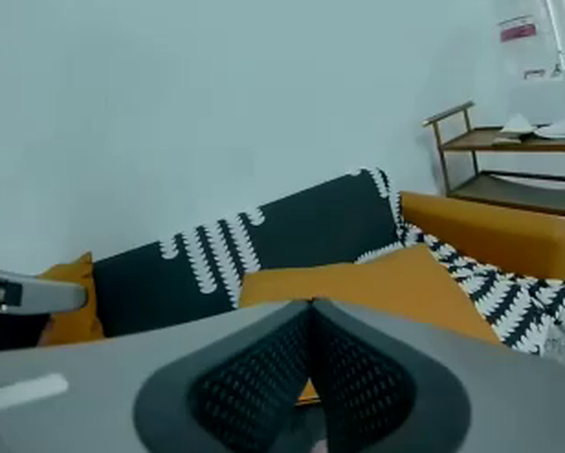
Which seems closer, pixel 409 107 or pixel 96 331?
pixel 96 331

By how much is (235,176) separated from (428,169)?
0.830 m

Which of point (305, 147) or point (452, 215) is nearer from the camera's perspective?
point (452, 215)

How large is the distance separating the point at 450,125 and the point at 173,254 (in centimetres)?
115.8

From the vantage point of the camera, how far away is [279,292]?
2.204ft

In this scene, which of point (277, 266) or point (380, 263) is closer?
point (380, 263)

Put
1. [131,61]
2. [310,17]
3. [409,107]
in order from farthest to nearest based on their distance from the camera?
[409,107] → [310,17] → [131,61]

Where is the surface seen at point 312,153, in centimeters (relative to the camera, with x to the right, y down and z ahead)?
(9.8, -24.1, 88.6)

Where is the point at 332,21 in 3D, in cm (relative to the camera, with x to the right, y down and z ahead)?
(16.1, -69.9, 77.2)

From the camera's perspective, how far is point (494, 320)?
0.492 metres

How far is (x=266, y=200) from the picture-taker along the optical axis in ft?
2.869

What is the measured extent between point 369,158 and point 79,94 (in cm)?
94.9

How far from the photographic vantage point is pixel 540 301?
0.473 meters

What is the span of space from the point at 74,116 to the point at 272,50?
23.64 inches

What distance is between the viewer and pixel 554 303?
451mm

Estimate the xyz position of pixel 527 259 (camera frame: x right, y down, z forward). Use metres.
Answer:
(0.592, 0.110, 0.540)

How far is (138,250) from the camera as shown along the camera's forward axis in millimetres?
753

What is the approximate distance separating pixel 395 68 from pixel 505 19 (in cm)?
69.5

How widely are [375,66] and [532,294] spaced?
34.83 inches

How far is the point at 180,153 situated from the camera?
0.746 metres

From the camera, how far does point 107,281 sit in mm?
721

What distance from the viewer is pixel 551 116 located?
866 mm

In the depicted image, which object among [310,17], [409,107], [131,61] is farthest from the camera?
[409,107]
